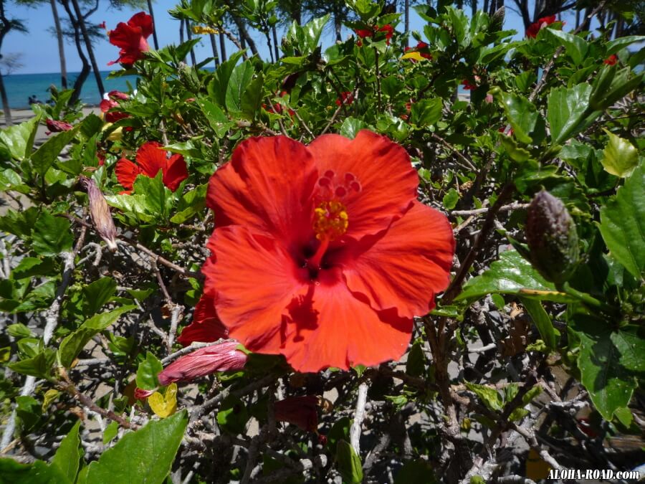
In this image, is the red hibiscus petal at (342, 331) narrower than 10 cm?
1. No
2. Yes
2.

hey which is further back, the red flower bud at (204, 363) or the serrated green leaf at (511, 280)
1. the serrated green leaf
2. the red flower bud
2.

